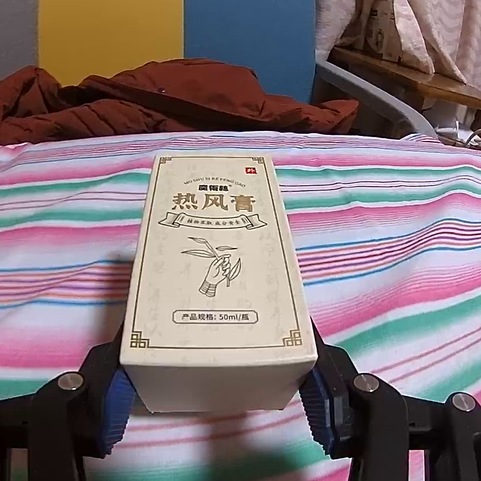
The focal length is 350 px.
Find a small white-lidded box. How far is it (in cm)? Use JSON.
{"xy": [217, 329], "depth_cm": 8.7}
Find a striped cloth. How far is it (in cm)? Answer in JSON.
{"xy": [452, 268], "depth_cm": 21.4}
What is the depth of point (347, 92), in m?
0.754
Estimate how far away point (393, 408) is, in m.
0.064
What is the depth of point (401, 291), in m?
0.196
